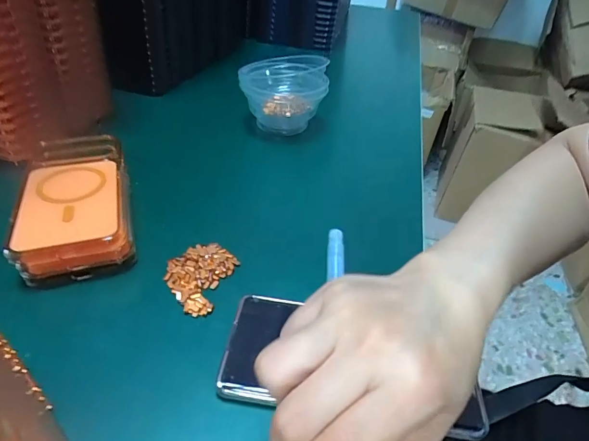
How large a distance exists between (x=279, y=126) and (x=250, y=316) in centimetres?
29.4

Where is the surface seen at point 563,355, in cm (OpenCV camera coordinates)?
(85.1, 42.7, 121.1)

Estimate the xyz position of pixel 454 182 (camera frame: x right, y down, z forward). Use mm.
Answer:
(678, -160, 1616)

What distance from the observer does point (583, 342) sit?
1.225 m

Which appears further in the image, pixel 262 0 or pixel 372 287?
pixel 262 0

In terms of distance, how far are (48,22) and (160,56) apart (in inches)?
6.70

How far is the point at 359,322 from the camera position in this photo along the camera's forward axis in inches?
6.53

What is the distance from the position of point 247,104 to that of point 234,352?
13.30 inches

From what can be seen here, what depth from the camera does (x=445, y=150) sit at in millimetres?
2095

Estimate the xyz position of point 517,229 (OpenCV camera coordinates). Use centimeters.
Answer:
(14.3, 0.6, 24.6)

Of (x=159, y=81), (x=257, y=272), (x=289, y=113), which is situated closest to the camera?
(x=289, y=113)

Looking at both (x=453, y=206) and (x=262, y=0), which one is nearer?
(x=262, y=0)

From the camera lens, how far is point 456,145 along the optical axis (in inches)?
76.68

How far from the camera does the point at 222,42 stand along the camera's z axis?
696 millimetres

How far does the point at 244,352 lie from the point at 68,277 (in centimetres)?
15.2

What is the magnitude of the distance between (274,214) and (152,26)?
0.324 m

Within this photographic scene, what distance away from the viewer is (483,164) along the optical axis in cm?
157.4

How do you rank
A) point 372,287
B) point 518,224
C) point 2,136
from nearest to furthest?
point 372,287
point 518,224
point 2,136

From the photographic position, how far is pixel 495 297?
8.20 inches

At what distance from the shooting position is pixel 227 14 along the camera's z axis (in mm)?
582

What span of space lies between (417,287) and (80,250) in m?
0.238

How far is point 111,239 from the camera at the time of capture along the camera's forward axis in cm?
29.5

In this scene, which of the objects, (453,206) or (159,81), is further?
(453,206)
